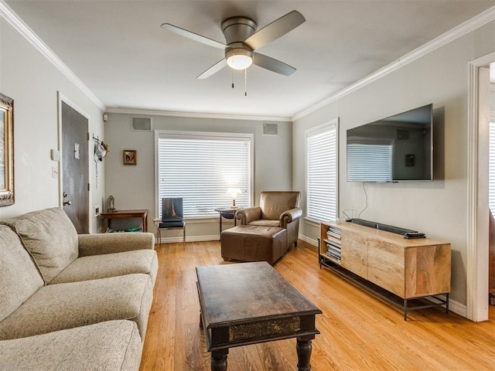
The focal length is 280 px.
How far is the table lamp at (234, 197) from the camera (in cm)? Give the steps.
Endpoints: (235, 187), (231, 208)
True size ~ 38.3 cm
Apparent size = sqrt((235 - 231)**2 + (208 - 187)**2) = 21 px
Depth = focal length * true size / apparent size = 280 * 38.3 / 21 = 510.7 cm
